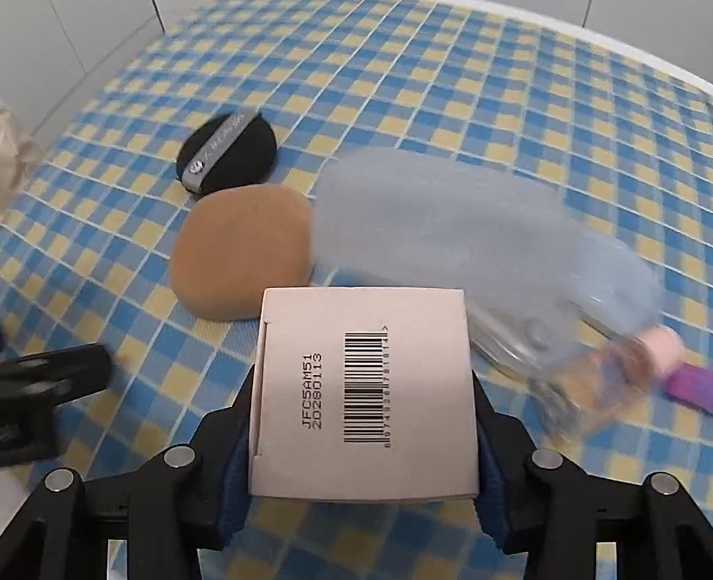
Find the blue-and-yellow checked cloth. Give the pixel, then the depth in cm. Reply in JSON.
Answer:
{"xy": [425, 65], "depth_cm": 22.9}

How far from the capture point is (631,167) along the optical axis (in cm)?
18.5

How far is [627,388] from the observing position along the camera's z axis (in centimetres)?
13.0

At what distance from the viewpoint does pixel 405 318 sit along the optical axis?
0.320 feet

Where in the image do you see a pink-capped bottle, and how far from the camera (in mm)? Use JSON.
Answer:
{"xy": [609, 372], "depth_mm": 131}

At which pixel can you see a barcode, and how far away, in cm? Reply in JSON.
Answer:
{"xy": [364, 378], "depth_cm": 9.1}

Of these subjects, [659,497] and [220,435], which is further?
[220,435]

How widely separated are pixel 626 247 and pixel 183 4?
1.462 metres

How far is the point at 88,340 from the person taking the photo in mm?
158

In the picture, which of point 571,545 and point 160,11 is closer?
point 571,545

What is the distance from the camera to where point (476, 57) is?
0.232 metres

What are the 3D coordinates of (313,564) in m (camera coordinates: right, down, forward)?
(-0.014, 0.091, 0.117)

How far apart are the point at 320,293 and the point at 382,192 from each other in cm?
9.5

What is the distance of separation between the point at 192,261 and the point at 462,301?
10.8 cm

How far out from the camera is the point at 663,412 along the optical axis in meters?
0.128

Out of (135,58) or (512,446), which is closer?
(512,446)

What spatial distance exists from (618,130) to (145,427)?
0.281m

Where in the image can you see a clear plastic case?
(459,229)

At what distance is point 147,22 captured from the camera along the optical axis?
3.637ft

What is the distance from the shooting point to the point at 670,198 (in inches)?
6.88

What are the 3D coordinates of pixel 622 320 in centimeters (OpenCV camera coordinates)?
(10.1, 1.3, 13.7)
